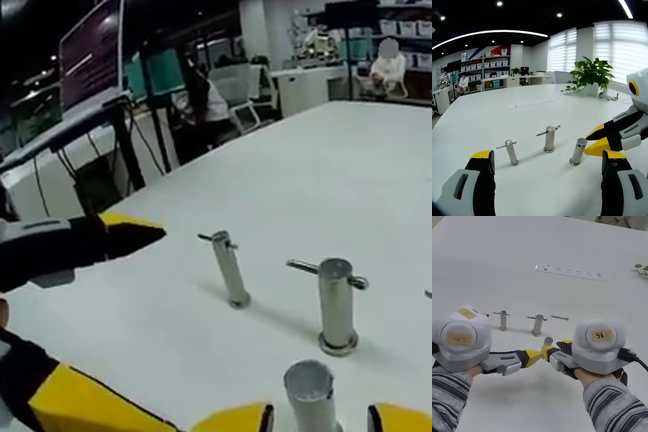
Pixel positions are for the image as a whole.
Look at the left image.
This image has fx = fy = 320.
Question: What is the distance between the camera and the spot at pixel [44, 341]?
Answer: Estimated at 273 mm.

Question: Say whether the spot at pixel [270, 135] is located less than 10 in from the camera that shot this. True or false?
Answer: false

